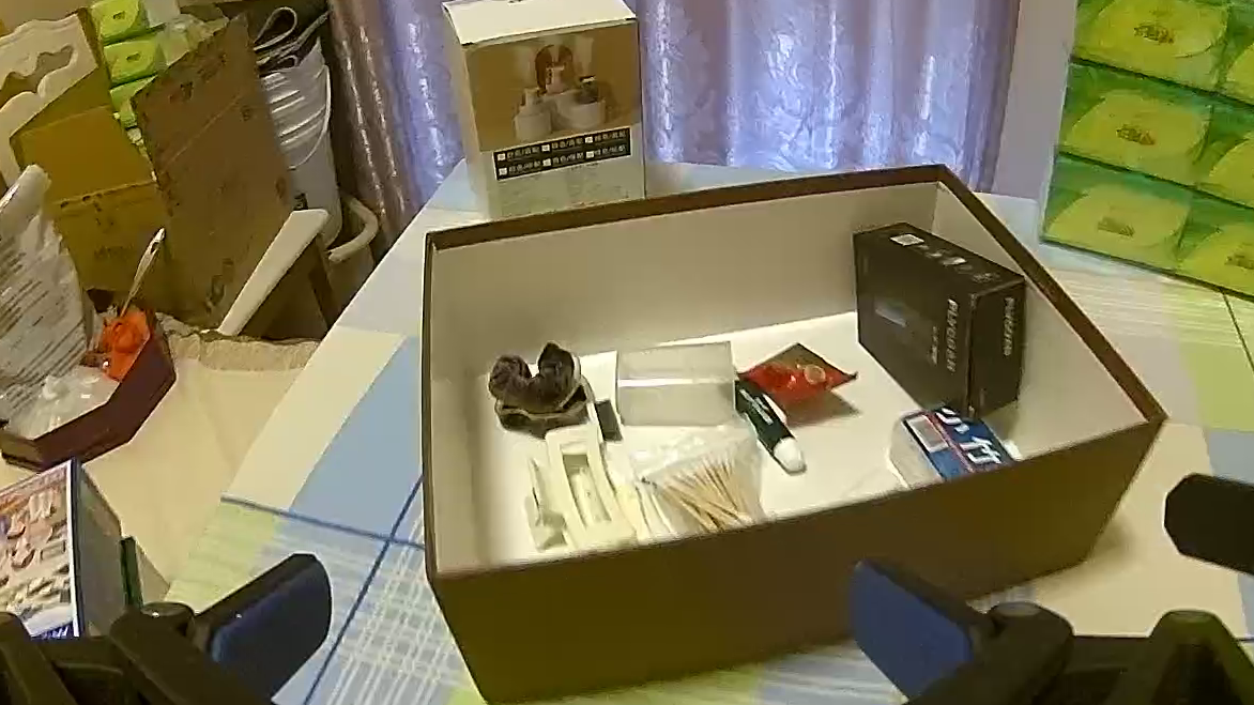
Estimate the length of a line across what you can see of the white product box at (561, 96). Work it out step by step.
Real span: about 13.9 cm
Endpoints: (460, 111), (640, 85)
Span in pixels = sqrt((640 - 460)^2 + (111 - 85)^2) = 182 px
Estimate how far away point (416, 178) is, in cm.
174.9
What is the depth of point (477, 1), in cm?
59.0
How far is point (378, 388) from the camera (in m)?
0.542
